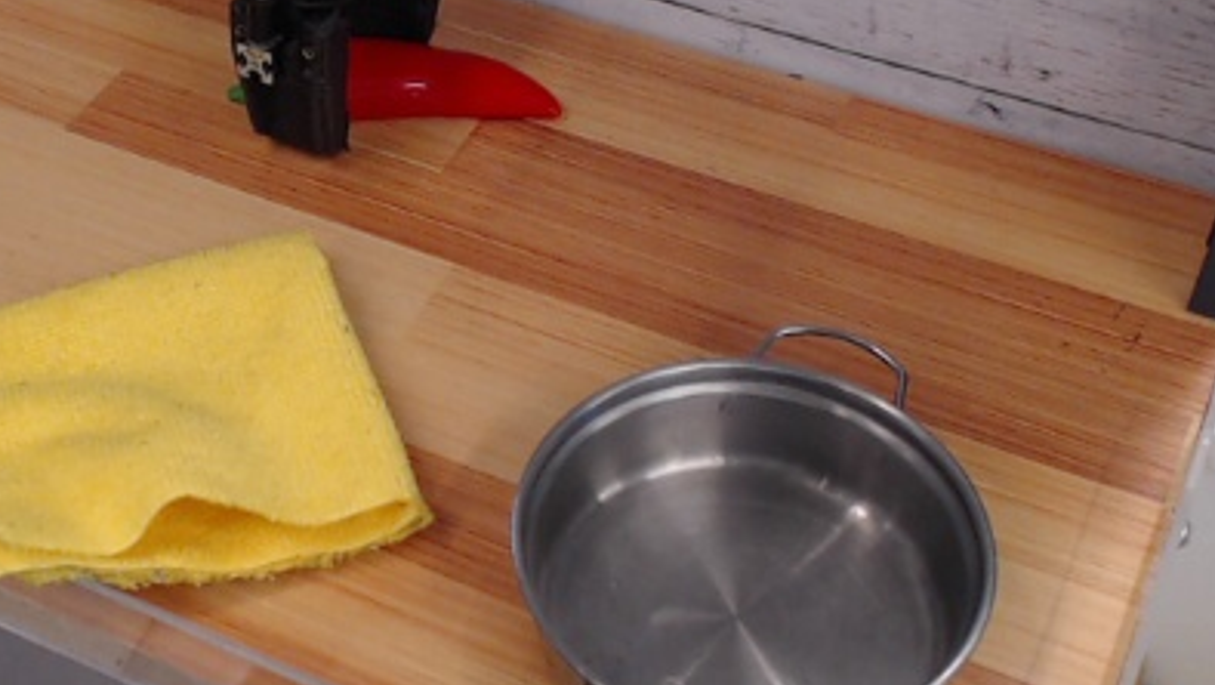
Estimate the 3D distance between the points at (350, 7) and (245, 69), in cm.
8.2
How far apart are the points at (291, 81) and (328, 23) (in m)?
0.030
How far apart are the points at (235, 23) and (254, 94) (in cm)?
2.6
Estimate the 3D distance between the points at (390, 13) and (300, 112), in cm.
5.7
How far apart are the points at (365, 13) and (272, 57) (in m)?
0.085
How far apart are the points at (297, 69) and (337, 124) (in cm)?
2.5
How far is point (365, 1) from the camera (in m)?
0.548
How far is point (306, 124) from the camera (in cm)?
50.8
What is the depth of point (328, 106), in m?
0.492
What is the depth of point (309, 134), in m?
0.510
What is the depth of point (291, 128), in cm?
51.1
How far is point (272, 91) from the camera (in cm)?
50.5
